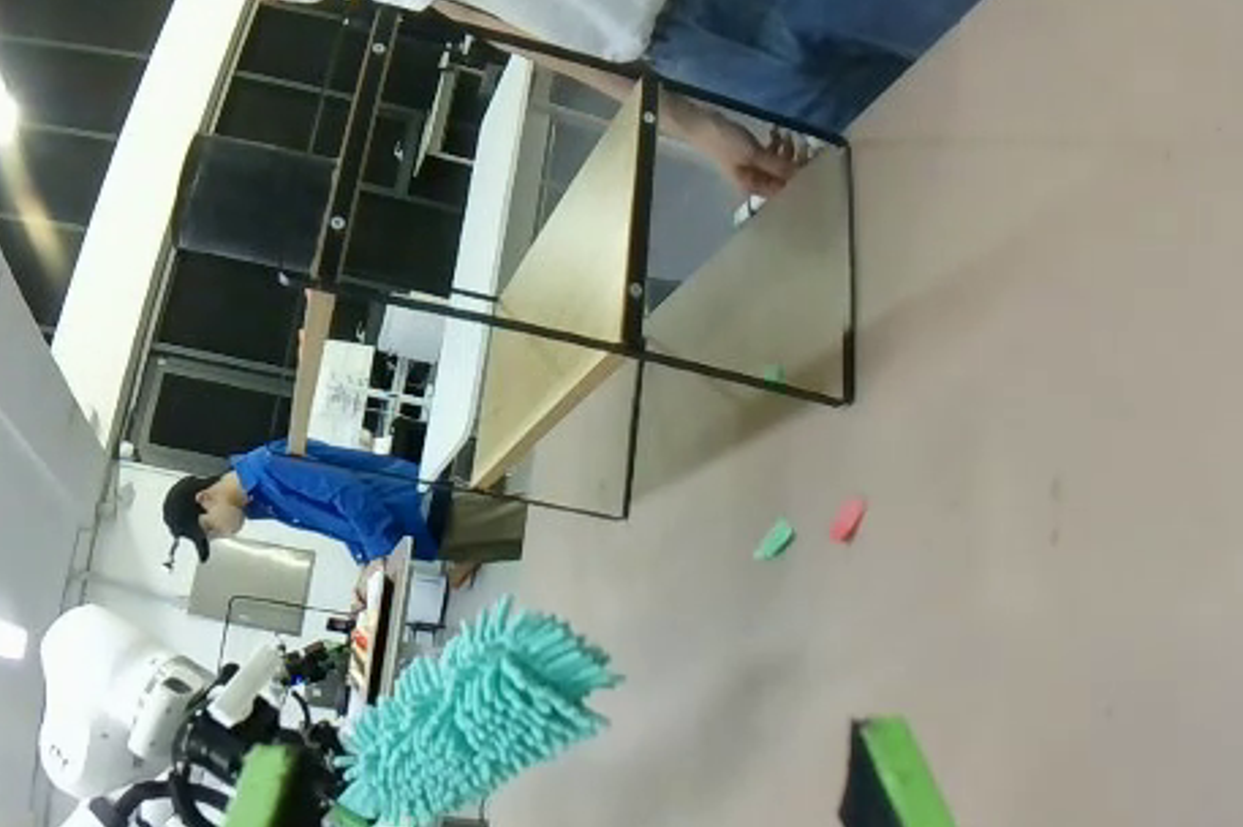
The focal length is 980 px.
**Question:** Measure the width of the teal fluffy duster from the image.
A) 1.9 inches B) 4.1 inches
**Answer:** B

